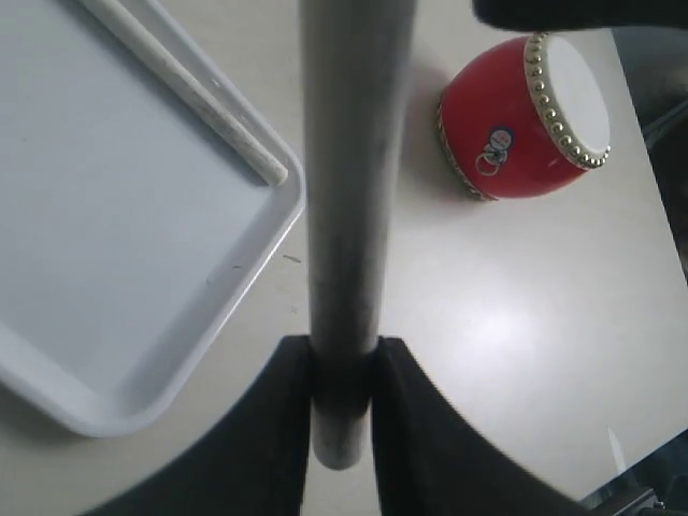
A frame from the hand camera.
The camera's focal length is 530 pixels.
Measured from the camera, the spot at (418, 240) is 41 centimeters away.
The camera is separated from the spot at (471, 157) by 43 centimeters.
The camera's distance to the spot at (281, 226) is greater than its distance to the spot at (70, 329) by 8 centimeters.
Taking depth into account, the spot at (449, 126) and the spot at (281, 226) are 20 centimeters apart.
By my estimate, the spot at (214, 299) is 28 centimeters from the camera.
